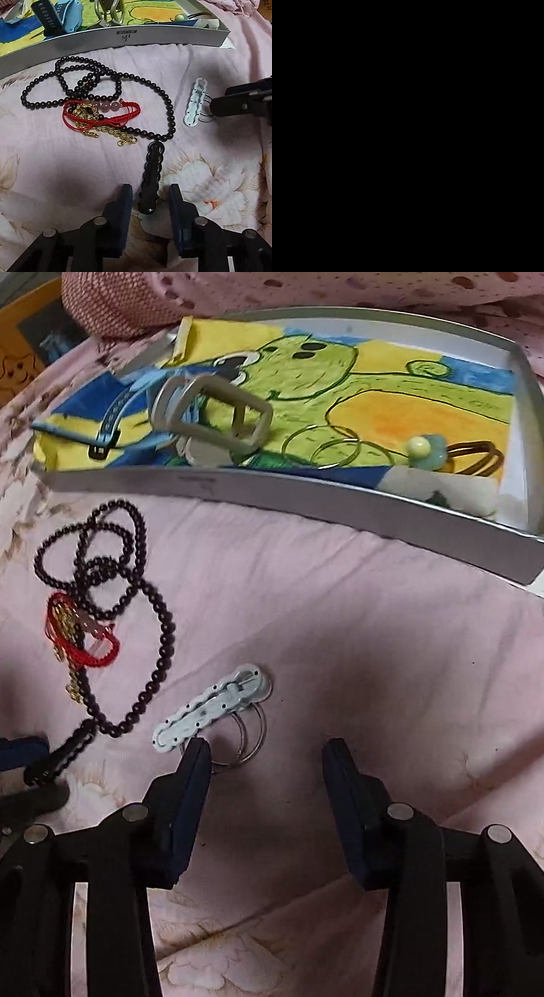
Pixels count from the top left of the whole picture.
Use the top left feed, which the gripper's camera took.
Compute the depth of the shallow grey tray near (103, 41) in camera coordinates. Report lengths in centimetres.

I'd say 17.0 centimetres.

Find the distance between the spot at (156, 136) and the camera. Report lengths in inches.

5.4 inches or so.

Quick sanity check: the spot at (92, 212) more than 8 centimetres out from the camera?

yes

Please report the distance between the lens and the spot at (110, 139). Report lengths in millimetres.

Roughly 134 millimetres.

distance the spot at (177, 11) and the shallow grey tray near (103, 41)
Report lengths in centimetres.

Around 20.0 centimetres, point to point.

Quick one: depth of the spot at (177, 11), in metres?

It's 0.259 metres away.

